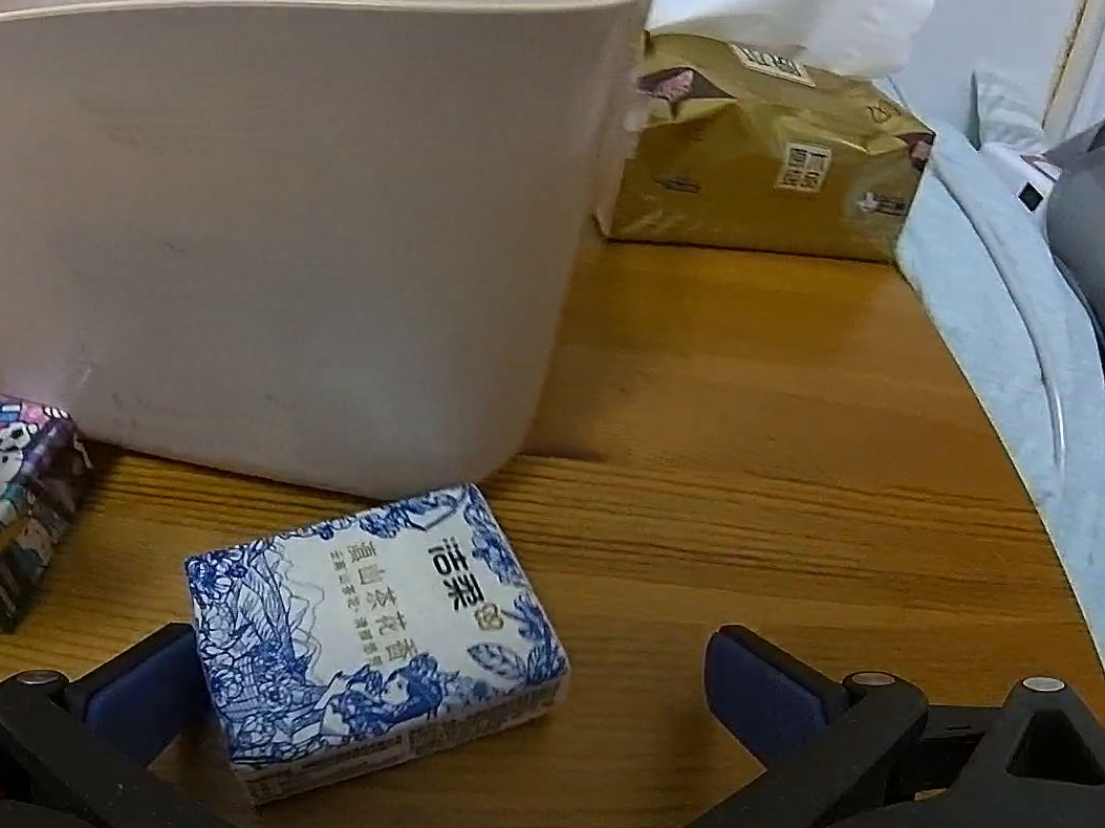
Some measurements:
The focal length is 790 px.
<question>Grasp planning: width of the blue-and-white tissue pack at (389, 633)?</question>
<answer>6.0 cm</answer>
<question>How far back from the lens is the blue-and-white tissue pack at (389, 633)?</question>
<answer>13.2 cm</answer>
